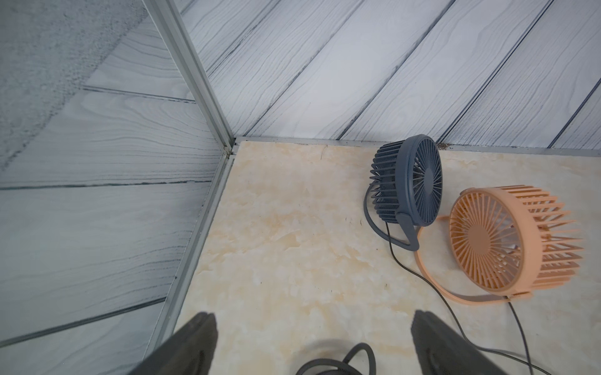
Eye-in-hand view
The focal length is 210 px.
Prompt: Ignoring left and right, is the dark navy fan near column 405, row 186 up or down from the orange desk fan near column 512, row 249 in the picture? Answer in JSON.
Response: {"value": "up"}

Prompt: Which way must the orange desk fan near column 512, row 249 move to be centred horizontally in the photo, right or left? Answer in JSON.
Response: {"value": "left"}

Prompt: Which horizontal direction in the frame should the gripper slide to get away from the dark navy fan near column 405, row 186? Answer in JSON.
Response: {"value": "left"}

